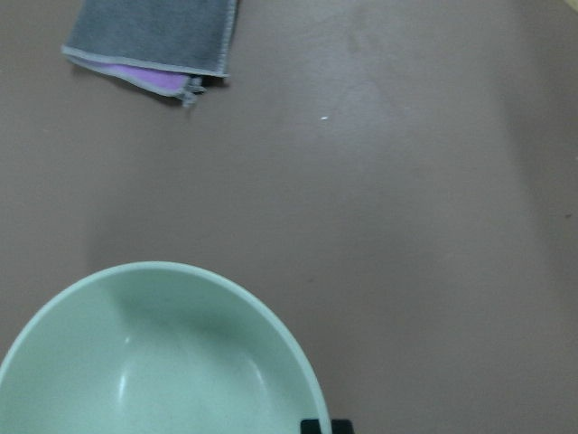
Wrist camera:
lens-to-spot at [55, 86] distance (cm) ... 34.5
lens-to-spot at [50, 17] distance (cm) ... 35.8
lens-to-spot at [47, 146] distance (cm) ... 33.7
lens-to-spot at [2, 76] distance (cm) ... 35.2
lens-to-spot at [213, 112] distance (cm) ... 32.8
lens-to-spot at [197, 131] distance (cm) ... 32.6
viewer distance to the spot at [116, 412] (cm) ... 22.2
